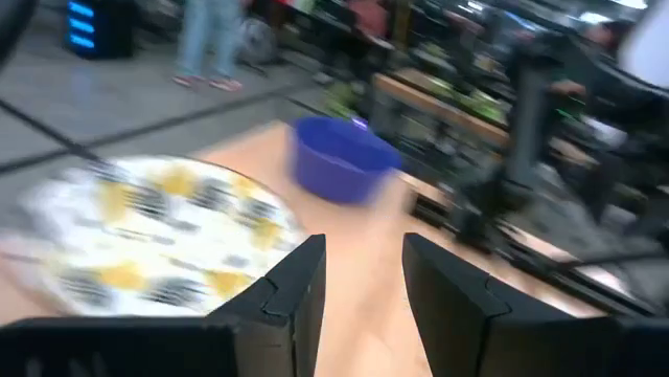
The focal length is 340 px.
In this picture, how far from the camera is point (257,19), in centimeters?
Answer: I'd estimate 416.8 cm.
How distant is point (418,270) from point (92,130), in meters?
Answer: Roughly 2.569 m.
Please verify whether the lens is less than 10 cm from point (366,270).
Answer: No.
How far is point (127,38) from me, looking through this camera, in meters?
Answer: Roughly 3.216 m.
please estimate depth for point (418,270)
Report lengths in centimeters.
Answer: Somewhere near 9.1 cm.
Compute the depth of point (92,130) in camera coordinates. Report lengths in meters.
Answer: I'd estimate 2.097 m.
